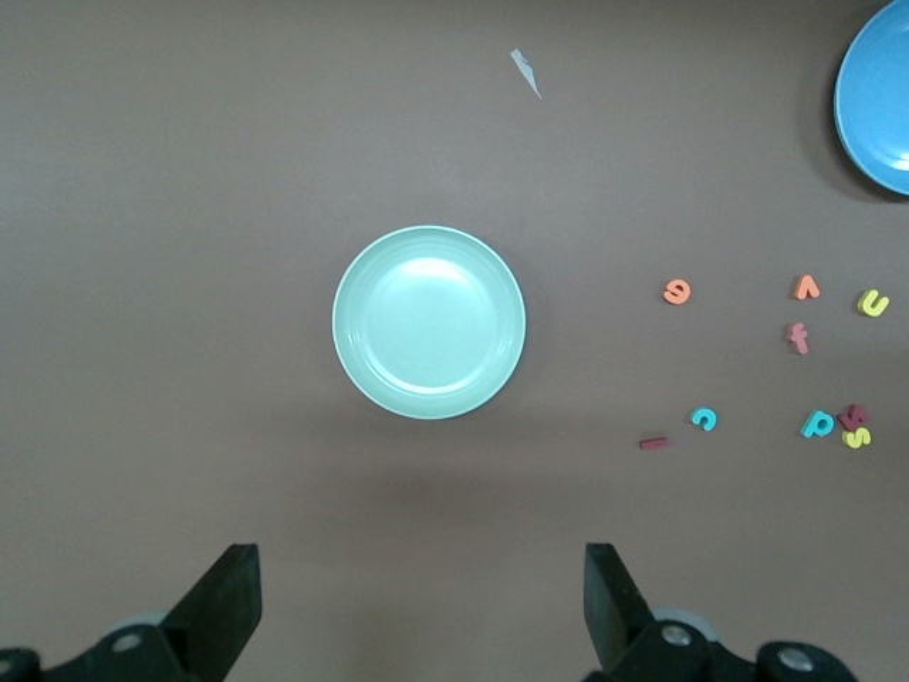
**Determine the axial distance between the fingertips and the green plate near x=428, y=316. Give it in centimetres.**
Approx. 42.0 centimeters.

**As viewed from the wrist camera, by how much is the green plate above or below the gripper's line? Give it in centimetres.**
5.8 centimeters up.

